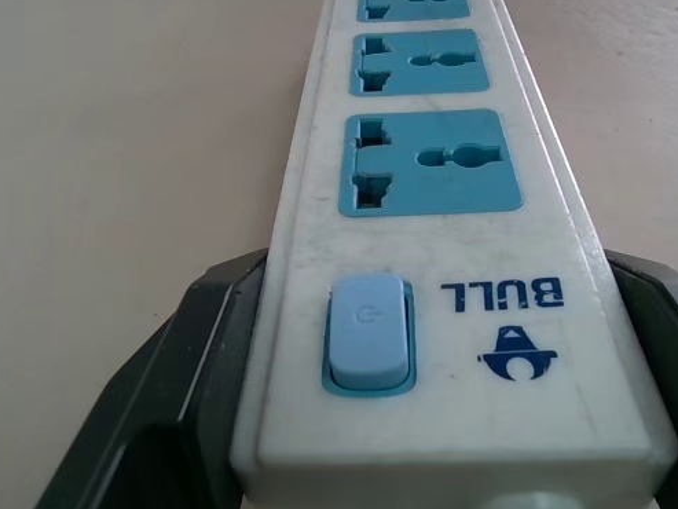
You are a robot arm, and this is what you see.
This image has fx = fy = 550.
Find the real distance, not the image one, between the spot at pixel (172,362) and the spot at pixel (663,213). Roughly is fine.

129 mm

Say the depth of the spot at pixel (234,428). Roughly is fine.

71 mm

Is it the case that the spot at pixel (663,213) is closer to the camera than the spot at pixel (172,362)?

no

